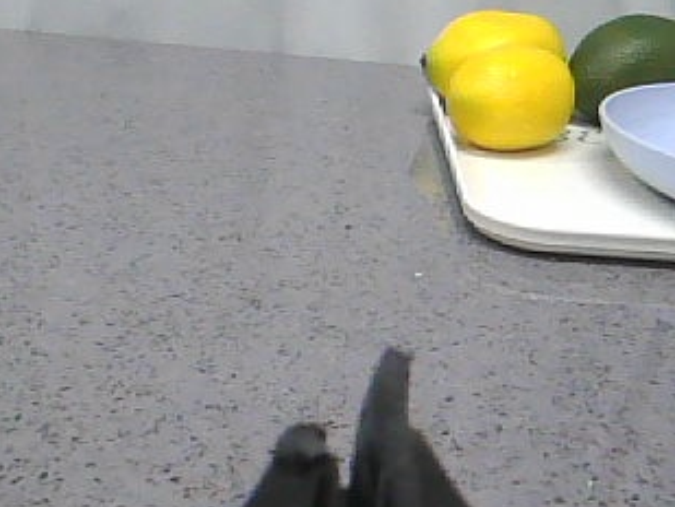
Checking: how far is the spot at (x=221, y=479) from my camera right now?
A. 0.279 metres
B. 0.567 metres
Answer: A. 0.279 metres
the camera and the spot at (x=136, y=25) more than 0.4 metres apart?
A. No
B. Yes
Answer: B. Yes
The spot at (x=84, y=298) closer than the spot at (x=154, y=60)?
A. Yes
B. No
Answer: A. Yes
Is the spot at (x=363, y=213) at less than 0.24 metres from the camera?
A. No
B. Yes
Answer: A. No
